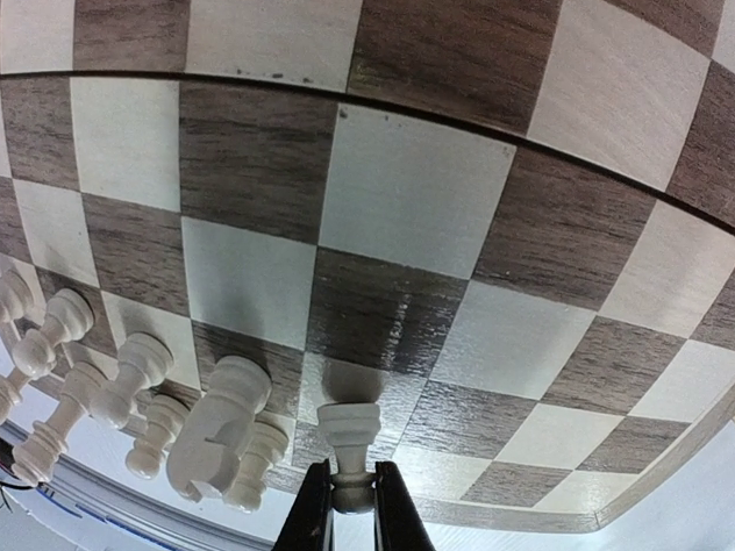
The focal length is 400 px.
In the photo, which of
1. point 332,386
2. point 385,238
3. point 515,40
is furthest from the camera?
point 332,386

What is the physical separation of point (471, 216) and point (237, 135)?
45mm

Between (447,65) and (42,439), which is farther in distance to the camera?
(42,439)

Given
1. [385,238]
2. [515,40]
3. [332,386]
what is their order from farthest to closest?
1. [332,386]
2. [385,238]
3. [515,40]

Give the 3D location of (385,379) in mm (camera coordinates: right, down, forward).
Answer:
(4, 26, 96)

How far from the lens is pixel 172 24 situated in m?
0.06

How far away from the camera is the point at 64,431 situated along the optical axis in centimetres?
9.9

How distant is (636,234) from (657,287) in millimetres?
16

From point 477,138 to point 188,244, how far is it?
6.3cm

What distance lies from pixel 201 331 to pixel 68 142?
59 millimetres

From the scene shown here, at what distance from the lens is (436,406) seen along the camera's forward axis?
0.10 metres

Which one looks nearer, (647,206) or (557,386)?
(647,206)

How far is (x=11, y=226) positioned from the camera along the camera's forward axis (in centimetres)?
8.9

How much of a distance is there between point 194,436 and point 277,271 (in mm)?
42

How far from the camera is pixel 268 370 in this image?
101 mm

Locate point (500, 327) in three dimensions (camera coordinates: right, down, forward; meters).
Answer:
(0.029, 0.011, 0.082)

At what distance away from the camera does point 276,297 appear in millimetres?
87

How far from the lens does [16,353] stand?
0.08 meters

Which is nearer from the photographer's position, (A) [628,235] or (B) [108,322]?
(A) [628,235]

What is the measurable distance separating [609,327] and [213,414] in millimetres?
93

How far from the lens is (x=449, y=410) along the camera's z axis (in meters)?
0.10

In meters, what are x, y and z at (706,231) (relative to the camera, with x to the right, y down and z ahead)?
(0.071, -0.009, 0.062)

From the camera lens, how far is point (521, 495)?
4.79 inches
